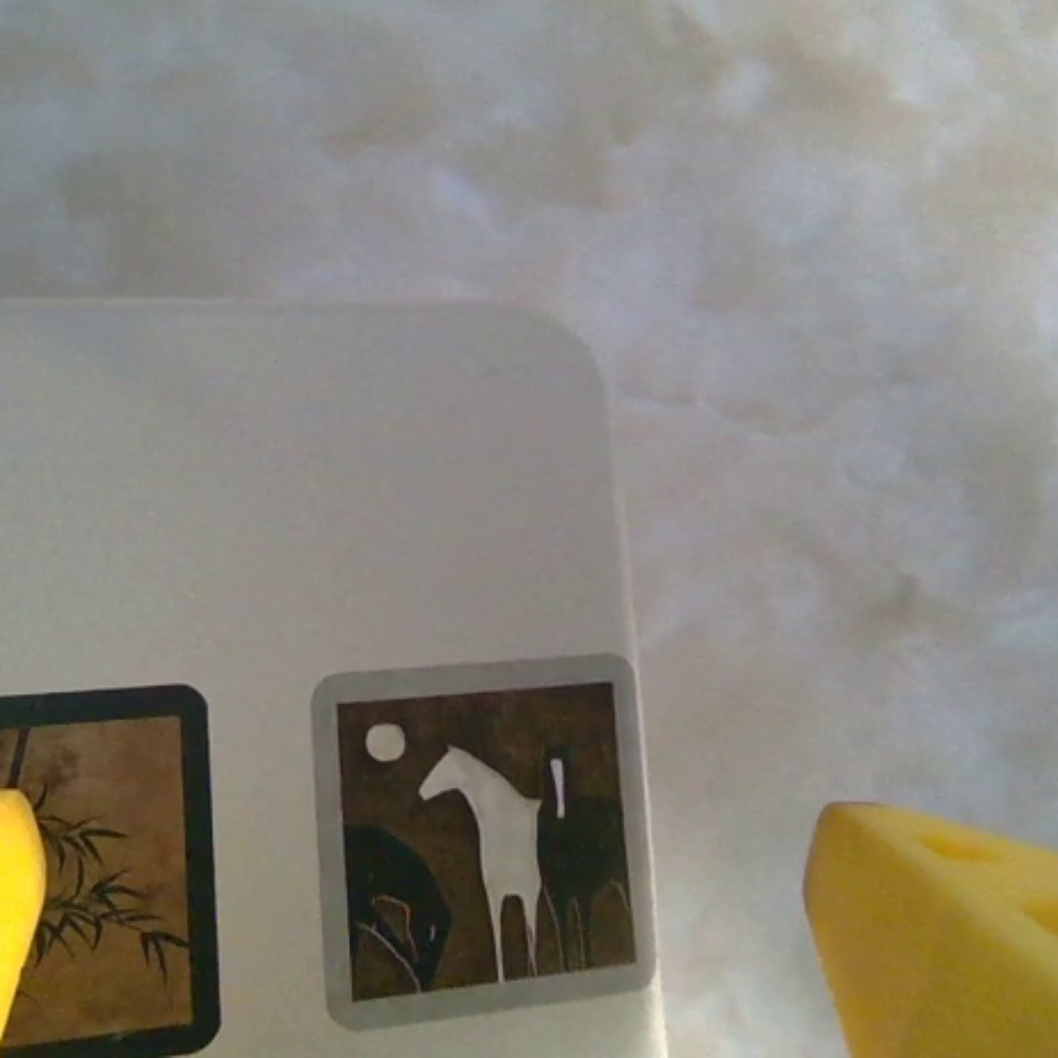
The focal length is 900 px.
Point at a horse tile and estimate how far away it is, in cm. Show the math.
Position in the image: (483, 839)
Edges: (471, 668), (491, 1001)
Size in pixels = √((491 - 471)² + (1001 - 668)²) = 334 px
True size ≈ 3.7 cm
Depth = focal length · true size / size in pixels = 900 · 3.7 / 334 = 10.0 cm
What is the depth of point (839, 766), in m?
0.204
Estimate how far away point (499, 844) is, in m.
0.101
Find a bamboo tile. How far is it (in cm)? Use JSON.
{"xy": [131, 894], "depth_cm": 9.4}
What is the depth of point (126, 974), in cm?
9.3
